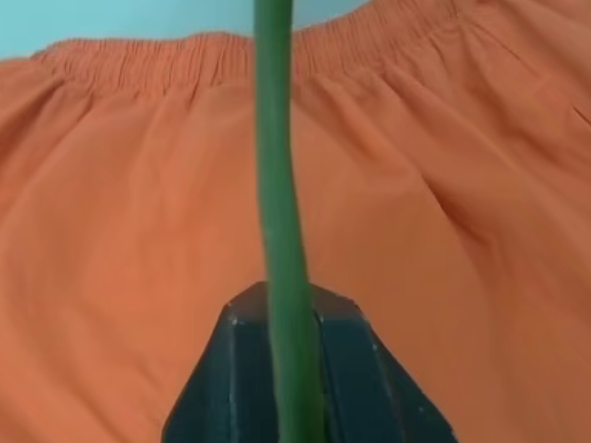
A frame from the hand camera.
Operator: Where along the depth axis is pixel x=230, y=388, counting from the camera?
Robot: Around 6.4 centimeters.
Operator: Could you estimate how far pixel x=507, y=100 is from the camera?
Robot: Around 21.9 centimeters.
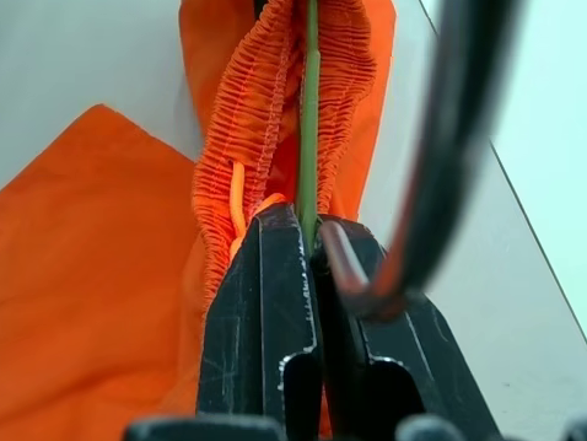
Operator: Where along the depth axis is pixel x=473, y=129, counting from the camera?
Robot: Around 6.2 centimeters.
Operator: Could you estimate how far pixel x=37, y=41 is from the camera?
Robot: Around 29.1 centimeters.
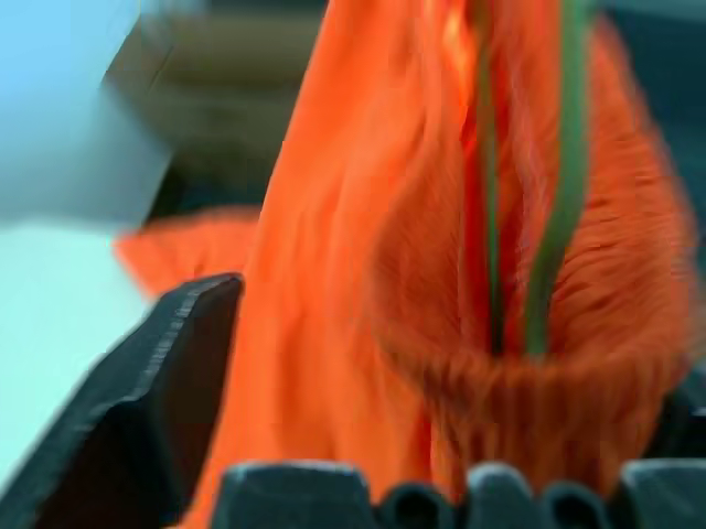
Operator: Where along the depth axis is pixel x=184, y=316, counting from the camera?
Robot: Around 7.3 centimeters.
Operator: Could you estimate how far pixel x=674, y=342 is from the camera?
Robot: Around 7.7 centimeters.
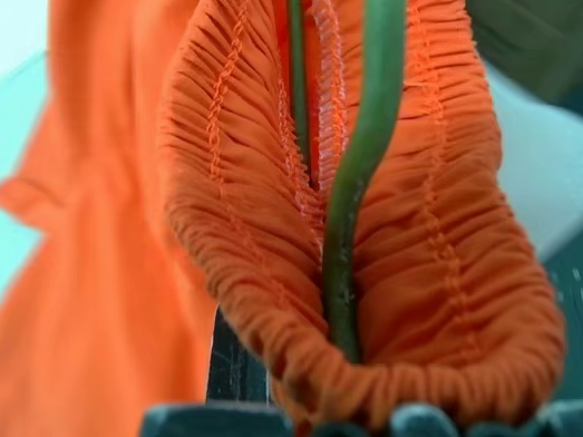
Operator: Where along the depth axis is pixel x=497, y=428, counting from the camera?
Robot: Around 6.3 centimeters.
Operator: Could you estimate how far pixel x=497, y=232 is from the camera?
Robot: Around 10.9 centimeters.
